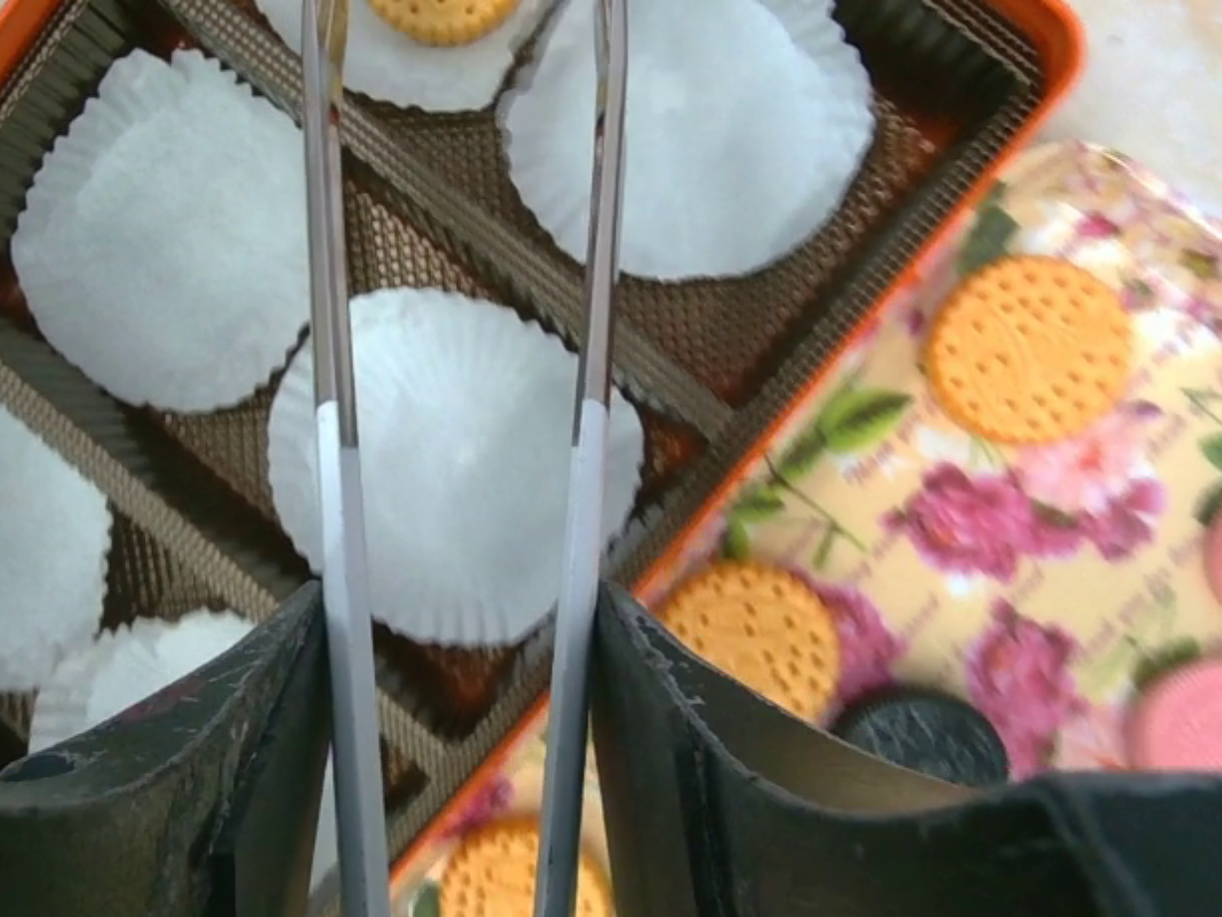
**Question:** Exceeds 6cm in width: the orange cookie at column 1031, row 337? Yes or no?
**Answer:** No.

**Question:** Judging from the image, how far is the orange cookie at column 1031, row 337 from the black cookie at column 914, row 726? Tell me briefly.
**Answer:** 10.4cm or so.

